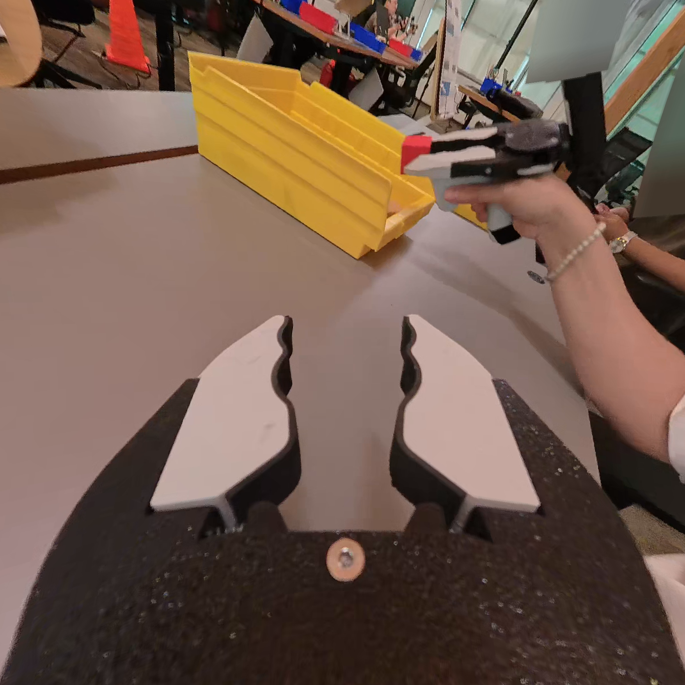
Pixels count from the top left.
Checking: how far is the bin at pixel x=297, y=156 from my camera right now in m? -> Approximately 0.350 m.
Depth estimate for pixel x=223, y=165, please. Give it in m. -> Approximately 0.415 m.
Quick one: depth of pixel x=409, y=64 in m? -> Approximately 3.620 m.
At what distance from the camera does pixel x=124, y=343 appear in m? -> Approximately 0.218 m.
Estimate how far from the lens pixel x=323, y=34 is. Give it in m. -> Approximately 2.457 m.
